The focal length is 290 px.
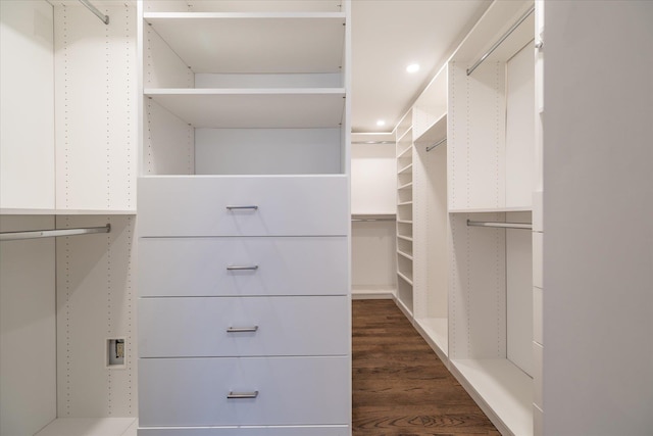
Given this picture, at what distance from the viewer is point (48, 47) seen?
133 cm

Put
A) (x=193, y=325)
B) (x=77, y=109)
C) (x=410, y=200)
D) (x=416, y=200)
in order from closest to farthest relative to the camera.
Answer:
(x=193, y=325) → (x=77, y=109) → (x=416, y=200) → (x=410, y=200)

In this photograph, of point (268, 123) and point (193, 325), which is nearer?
point (193, 325)

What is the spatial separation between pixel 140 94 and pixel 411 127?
242cm

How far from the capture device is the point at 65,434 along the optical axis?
1289 millimetres

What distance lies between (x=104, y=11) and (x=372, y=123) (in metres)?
2.72

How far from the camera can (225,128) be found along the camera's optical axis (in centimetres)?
157

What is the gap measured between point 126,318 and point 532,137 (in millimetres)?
2339

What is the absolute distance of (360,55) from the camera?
208 centimetres

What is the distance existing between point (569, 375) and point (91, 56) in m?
1.95

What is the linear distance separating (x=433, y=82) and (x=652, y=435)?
2.39m

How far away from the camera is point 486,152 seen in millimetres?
1908

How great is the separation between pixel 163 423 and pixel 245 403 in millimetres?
320

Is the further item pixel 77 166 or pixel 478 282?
pixel 478 282

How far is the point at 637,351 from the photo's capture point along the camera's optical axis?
248mm

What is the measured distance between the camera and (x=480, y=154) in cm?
191

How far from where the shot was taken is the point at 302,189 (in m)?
1.15

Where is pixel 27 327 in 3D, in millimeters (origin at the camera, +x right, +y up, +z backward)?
(-1293, -472, -1258)

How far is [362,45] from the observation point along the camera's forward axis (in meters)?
1.95

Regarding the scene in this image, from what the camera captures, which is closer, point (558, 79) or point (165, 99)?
point (558, 79)

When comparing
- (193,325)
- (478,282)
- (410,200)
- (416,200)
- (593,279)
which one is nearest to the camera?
(593,279)

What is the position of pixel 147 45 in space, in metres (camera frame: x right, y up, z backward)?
(-0.74, 0.71, -1.20)

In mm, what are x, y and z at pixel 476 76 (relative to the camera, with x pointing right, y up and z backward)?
(983, 926, -1901)
